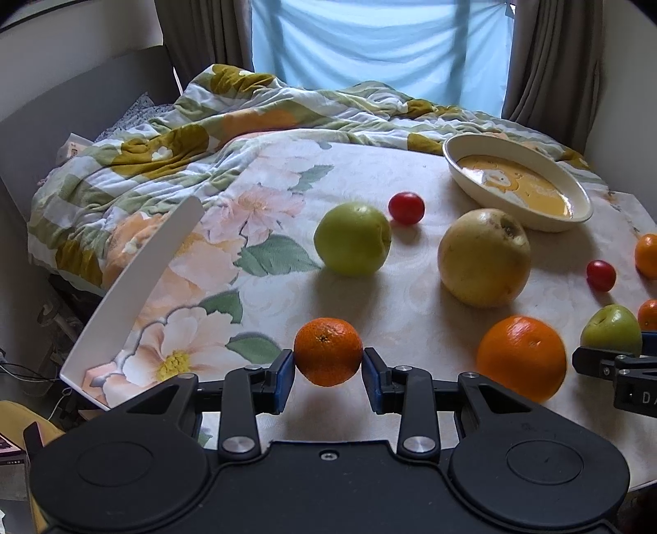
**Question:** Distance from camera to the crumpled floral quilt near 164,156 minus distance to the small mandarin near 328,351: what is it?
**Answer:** 62.3 cm

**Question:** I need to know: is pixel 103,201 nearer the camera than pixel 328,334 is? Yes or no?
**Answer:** no

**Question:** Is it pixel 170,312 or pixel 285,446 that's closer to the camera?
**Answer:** pixel 285,446

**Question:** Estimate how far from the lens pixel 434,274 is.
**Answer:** 22.1 cm

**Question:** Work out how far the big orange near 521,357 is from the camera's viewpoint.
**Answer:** 13.0 cm

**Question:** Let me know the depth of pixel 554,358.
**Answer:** 12.6 cm

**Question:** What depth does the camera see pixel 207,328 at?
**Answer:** 19.5 cm

